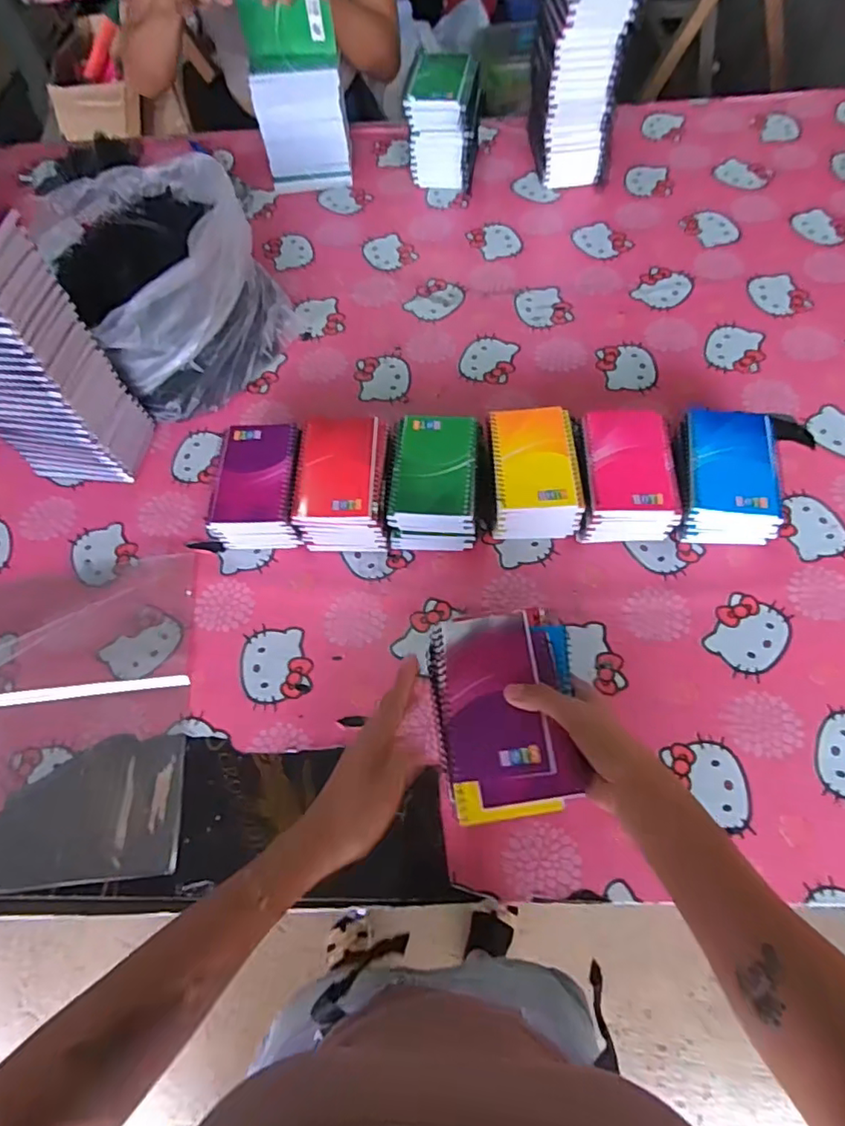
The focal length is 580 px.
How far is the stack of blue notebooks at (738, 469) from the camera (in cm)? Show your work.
Endpoints: (731, 411), (731, 545)
Physical size ≈ 14.5 cm
Apparent size = 545 − 411 = 134 px
Distance = focal length × physical size / apparent size = 580 × 14.5 / 134 = 62.8 cm
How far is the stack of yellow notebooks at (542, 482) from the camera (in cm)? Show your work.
Endpoints: (538, 407), (538, 540)
Physical size ≈ 14.8 cm
Apparent size = 540 − 407 = 133 px
Distance = focal length × physical size / apparent size = 580 × 14.8 / 133 = 64.5 cm
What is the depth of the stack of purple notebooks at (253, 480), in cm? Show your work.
Endpoints: (253, 426), (253, 550)
Physical size ≈ 14.1 cm
Apparent size = 550 − 426 = 124 px
Distance = focal length × physical size / apparent size = 580 × 14.1 / 124 = 66.0 cm
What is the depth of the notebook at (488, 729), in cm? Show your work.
Endpoints: (492, 614), (528, 817)
Physical size ≈ 16.8 cm
Apparent size = √((528 − 492)² + (817 − 614)²) = 206 px
Distance = focal length × physical size / apparent size = 580 × 16.8 / 206 = 47.3 cm
